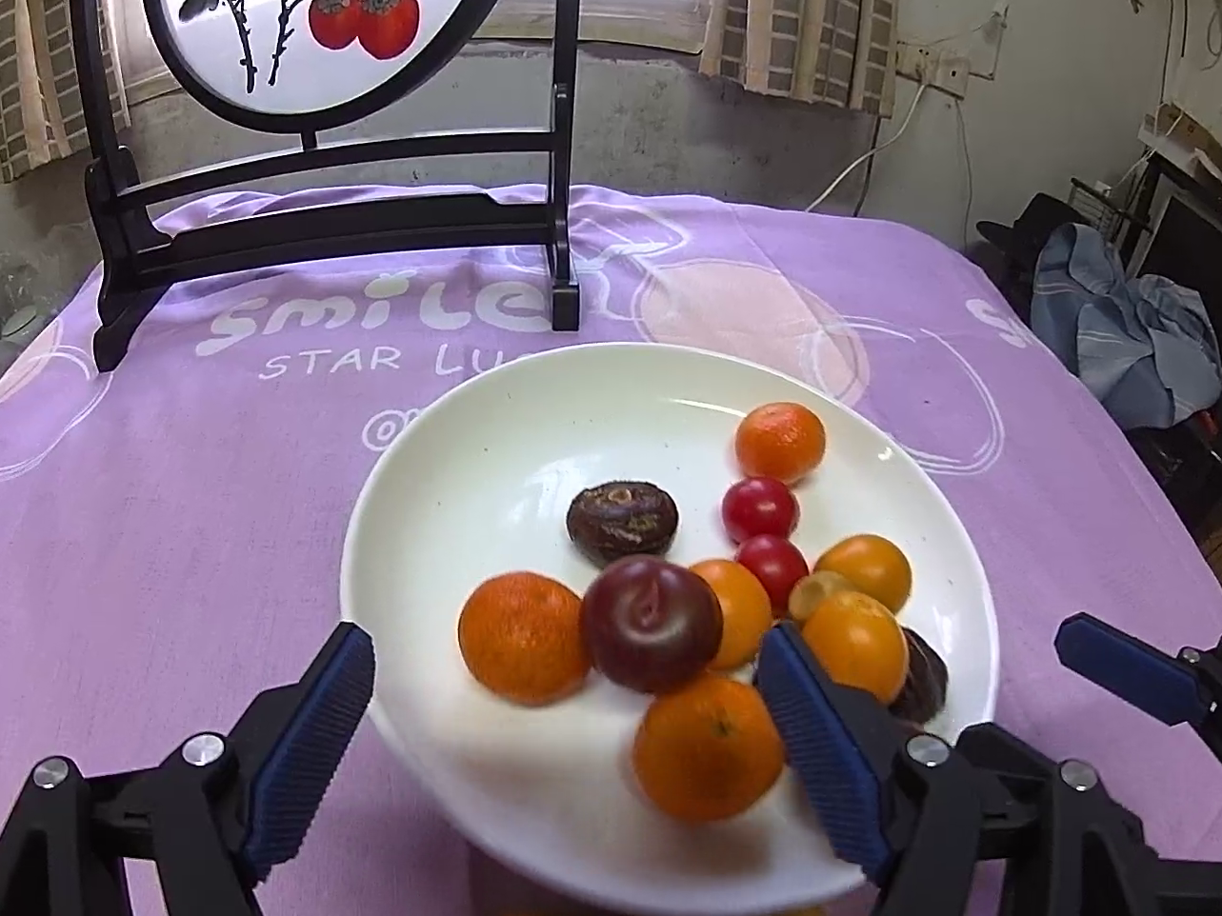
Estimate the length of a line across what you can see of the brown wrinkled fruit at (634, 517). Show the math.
Actual size ≈ 4.3 cm
Endpoints: (568, 532), (677, 509)
Size in the image = √((677 - 568)² + (532 - 509)²) = 111 px
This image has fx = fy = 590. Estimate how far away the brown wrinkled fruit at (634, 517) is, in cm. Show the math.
Depth = focal length × actual size / size in the image = 590 × 4.3 / 111 = 22.9 cm
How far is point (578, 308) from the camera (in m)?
0.354
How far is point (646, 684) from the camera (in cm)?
15.3
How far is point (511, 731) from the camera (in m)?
0.177
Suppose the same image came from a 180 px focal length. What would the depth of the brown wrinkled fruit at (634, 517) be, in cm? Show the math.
Depth = focal length × actual size / size in the image = 180 × 4.3 / 111 = 7.0 cm
